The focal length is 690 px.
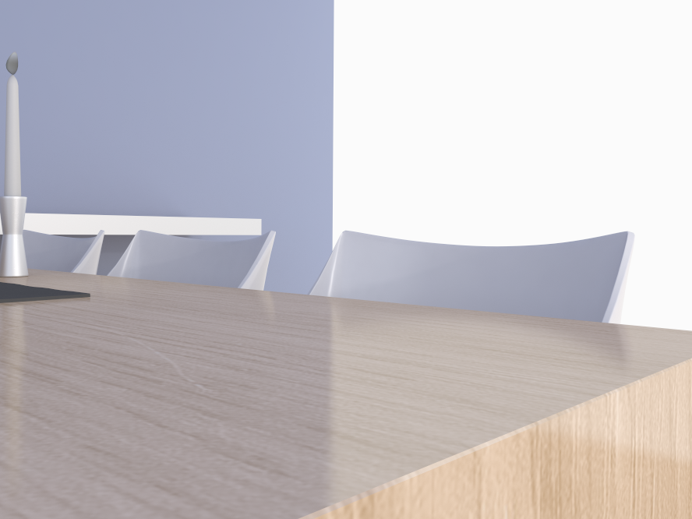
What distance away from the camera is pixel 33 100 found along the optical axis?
242 cm

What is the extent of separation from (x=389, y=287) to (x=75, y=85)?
1.97m

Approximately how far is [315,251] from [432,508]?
3292mm

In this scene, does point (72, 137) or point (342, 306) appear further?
point (72, 137)

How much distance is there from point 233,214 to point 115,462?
2.93 m

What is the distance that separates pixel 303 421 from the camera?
0.26 m

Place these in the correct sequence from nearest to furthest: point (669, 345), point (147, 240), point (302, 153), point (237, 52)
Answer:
1. point (669, 345)
2. point (147, 240)
3. point (237, 52)
4. point (302, 153)

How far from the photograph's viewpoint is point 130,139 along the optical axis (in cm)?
270

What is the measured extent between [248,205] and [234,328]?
2.70 metres

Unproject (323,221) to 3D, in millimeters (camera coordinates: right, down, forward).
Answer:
(-118, -193, 3528)

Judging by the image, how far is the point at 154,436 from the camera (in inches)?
9.3

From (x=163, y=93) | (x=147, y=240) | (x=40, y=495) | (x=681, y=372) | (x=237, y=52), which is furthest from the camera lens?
(x=237, y=52)

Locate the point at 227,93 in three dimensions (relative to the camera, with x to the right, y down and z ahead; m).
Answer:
(-0.53, -0.74, 3.05)

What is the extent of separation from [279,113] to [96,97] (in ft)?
3.09

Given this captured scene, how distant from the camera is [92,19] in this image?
2.57 m

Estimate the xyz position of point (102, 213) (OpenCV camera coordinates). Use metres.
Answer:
(-0.94, -0.18, 2.63)

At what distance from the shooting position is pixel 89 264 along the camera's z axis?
1546 millimetres

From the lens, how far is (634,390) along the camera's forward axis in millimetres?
333

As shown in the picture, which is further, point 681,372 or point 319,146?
point 319,146

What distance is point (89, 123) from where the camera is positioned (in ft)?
8.44

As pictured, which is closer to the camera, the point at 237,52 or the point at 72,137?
the point at 72,137

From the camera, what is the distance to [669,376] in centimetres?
37

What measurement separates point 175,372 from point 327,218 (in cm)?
322
